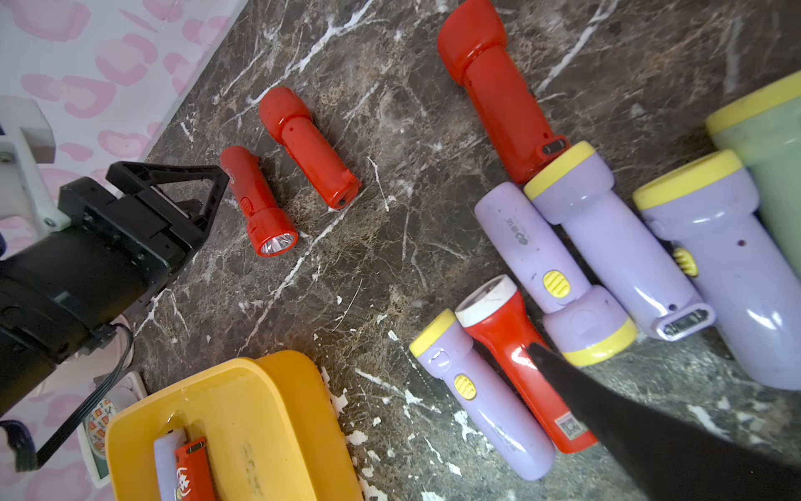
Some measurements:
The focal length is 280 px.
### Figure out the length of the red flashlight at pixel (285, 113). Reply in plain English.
In the real world, the longest dimension of the red flashlight at pixel (285, 113) is about 12.6 centimetres.

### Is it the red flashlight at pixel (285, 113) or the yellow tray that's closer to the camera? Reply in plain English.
In this photo, of the red flashlight at pixel (285, 113) and the yellow tray, the one closer to the camera is the red flashlight.

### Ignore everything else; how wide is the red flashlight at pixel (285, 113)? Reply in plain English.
Measured across, the red flashlight at pixel (285, 113) comes to 3.4 centimetres.

